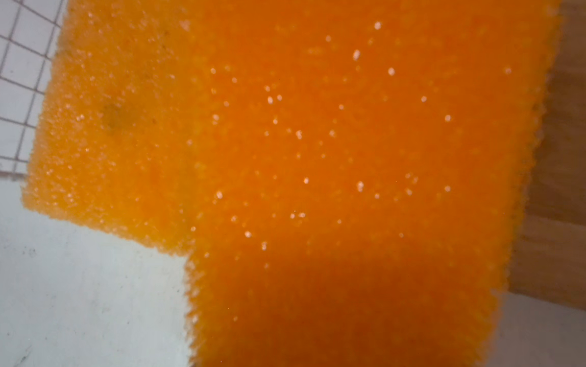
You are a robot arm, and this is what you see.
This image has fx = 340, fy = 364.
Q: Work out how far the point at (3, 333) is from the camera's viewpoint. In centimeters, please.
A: 17.1 cm
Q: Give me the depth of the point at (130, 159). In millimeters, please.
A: 118 mm
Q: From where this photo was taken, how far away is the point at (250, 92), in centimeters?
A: 6.1 cm
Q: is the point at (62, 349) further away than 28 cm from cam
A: No
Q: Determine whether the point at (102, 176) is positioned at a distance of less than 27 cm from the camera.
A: Yes
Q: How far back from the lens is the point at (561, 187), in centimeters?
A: 9.4 cm
